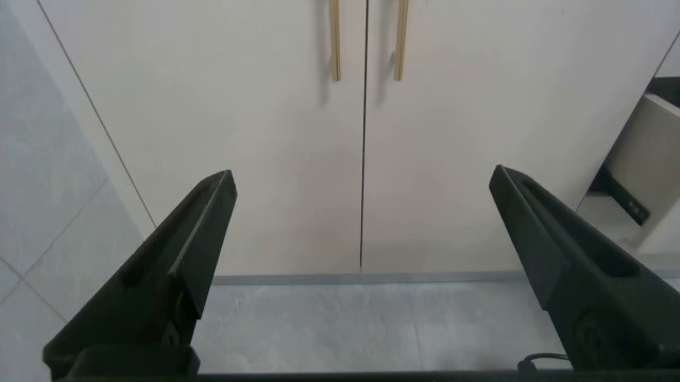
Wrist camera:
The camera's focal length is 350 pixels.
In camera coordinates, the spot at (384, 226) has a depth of 68.9 centimetres.
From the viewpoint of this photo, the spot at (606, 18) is 43.7 centimetres away.
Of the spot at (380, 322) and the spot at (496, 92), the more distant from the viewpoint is the spot at (380, 322).
